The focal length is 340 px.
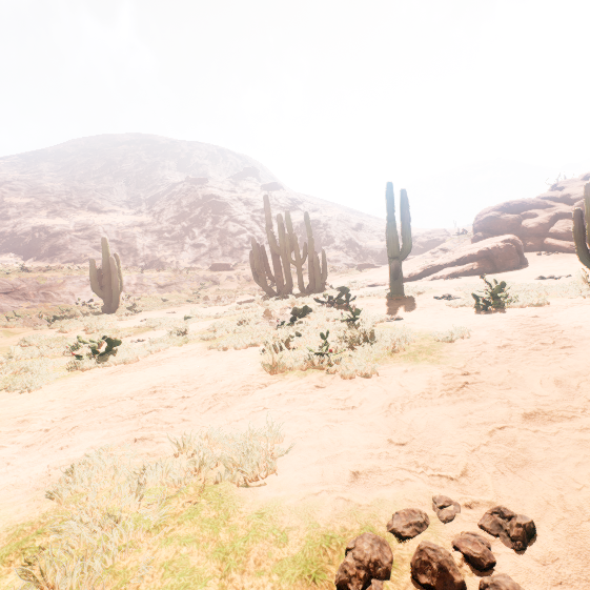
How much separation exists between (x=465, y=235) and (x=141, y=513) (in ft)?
87.7

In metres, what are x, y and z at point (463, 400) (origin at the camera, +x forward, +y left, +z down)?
(2.88, -1.44, 0.90)

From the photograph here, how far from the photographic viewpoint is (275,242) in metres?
18.1

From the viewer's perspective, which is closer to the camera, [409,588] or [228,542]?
[409,588]

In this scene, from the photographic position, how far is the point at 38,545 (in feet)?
5.84

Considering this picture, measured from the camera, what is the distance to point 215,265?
112 feet

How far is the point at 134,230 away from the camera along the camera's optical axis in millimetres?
52167

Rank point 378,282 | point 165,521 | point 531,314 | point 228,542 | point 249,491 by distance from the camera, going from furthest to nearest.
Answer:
point 378,282
point 531,314
point 249,491
point 165,521
point 228,542

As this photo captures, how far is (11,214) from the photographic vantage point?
54366 millimetres

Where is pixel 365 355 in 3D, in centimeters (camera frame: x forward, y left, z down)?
(439, -92, 80)

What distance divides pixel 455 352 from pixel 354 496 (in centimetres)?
293

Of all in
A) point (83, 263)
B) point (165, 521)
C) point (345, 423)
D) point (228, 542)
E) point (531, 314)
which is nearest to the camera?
point (228, 542)

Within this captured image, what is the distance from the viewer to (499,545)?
4.74 ft

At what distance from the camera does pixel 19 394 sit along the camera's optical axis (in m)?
4.99

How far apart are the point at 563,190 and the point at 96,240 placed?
52752 millimetres

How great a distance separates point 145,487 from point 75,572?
69 cm

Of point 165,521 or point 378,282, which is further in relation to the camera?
point 378,282

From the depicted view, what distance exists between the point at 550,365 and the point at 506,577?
2.89 m

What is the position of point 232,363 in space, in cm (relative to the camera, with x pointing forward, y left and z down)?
(527, 97, 107)

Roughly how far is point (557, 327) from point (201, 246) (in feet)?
156

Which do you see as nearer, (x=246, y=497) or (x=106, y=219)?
(x=246, y=497)

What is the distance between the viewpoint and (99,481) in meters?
2.36

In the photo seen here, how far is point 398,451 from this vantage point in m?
2.26
